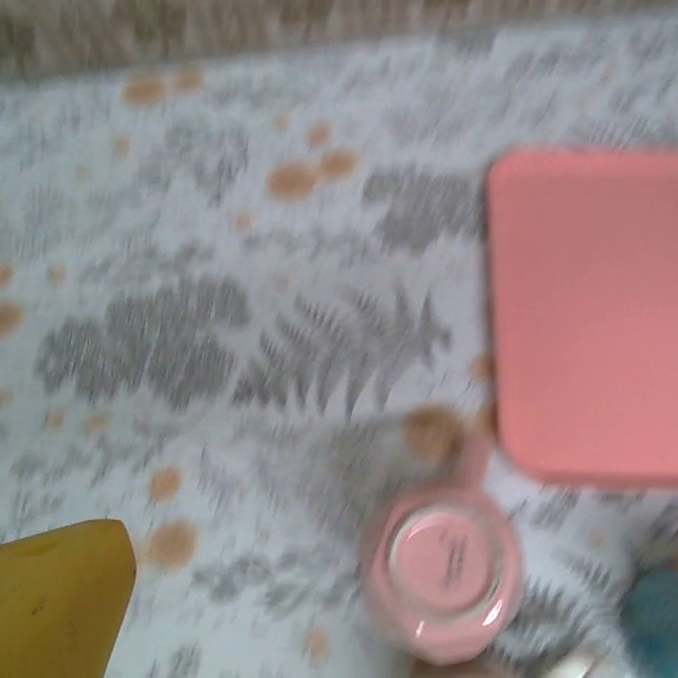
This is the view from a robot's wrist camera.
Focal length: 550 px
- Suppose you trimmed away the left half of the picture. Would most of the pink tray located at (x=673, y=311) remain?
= yes
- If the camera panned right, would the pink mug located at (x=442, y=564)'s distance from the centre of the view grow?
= no
